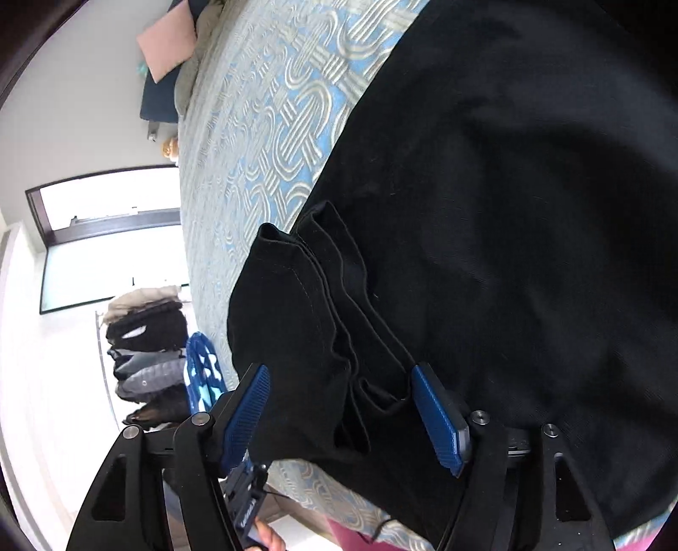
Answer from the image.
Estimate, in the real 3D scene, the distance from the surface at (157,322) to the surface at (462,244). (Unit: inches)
Around 81 in.

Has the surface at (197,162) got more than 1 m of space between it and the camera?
Nope

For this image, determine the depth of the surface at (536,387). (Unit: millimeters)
Maybe 89 mm.

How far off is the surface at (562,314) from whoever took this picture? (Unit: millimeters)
Looks like 81 mm.

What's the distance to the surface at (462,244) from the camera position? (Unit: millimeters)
Roughly 117 mm from the viewpoint.

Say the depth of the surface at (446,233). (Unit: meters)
Maybe 0.12 m.

